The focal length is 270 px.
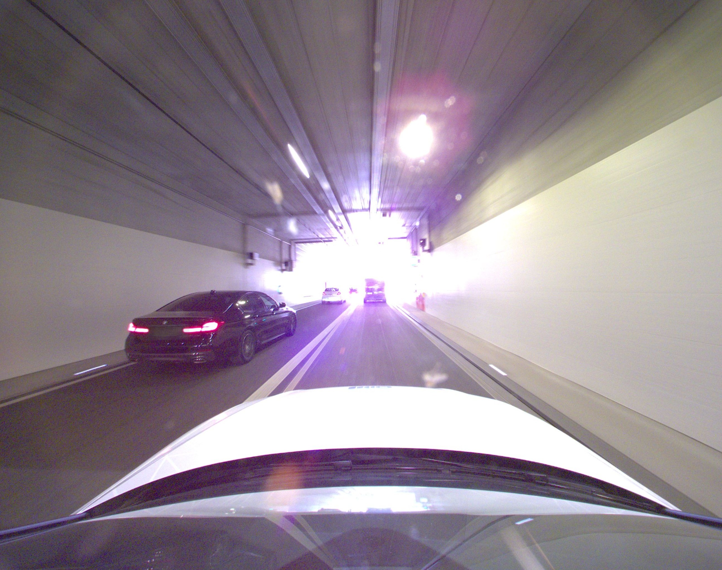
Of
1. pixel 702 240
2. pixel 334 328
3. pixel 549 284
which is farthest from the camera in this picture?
pixel 334 328

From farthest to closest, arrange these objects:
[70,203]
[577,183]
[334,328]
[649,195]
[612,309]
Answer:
[334,328] > [70,203] > [577,183] > [612,309] > [649,195]

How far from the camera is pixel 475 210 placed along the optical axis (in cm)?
733

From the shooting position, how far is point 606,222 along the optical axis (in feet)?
11.0

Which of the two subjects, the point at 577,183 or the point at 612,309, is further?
the point at 577,183

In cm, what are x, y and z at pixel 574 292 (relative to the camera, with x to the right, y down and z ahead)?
(304, 13, 395)

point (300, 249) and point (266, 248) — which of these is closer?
point (266, 248)

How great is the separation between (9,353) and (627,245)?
30.5ft

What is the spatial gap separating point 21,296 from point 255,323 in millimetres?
3880

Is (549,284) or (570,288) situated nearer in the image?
(570,288)

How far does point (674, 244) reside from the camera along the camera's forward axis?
264cm

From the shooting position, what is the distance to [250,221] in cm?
1370

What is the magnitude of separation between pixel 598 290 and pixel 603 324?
429 millimetres

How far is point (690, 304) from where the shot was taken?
99.4 inches

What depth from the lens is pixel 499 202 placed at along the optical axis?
5997 mm

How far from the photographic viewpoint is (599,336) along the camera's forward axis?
11.5 feet

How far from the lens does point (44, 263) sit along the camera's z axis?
16.6 feet

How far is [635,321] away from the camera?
305cm

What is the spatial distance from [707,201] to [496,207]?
3.93 metres

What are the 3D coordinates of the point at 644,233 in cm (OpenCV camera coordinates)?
(300, -53, 291)

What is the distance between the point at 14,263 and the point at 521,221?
358 inches

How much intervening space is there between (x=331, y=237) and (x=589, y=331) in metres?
17.6

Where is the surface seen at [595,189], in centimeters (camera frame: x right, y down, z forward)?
(297, -120, 349)
